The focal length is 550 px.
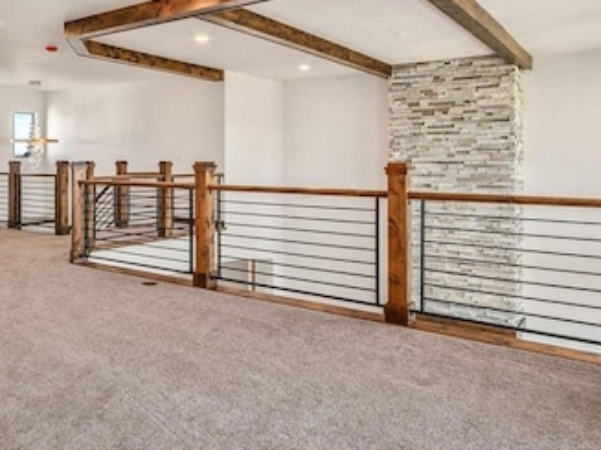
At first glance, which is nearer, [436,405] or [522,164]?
[436,405]

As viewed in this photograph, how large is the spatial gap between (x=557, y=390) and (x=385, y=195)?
1610 mm

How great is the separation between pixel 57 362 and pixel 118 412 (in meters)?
0.75

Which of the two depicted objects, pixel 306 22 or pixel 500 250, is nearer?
pixel 306 22

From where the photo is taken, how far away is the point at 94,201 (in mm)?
6177

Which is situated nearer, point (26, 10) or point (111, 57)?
point (26, 10)

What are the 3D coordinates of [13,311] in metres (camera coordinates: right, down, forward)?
(-2.14, 0.64, 3.90)

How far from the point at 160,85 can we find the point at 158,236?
335cm

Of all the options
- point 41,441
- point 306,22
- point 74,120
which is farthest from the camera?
point 74,120

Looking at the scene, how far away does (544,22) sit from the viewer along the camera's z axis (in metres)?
6.04

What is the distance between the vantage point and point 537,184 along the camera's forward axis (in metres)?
7.93

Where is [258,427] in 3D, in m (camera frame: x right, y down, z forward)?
(-0.19, 0.84, 2.38)

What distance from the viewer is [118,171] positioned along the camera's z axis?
8.52 metres

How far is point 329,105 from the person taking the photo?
9309 mm

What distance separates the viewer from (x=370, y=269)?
9.69m

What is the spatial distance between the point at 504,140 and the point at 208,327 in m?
5.32

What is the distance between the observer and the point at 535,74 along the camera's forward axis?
782 centimetres

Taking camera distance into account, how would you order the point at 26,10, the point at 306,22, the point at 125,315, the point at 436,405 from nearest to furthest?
the point at 436,405 → the point at 125,315 → the point at 26,10 → the point at 306,22

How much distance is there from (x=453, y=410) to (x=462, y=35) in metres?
4.99

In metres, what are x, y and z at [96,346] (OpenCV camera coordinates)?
(-1.24, 0.73, 3.25)

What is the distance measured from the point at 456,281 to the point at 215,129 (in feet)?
14.3

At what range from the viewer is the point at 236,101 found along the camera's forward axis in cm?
883

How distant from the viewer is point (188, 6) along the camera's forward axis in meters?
4.70
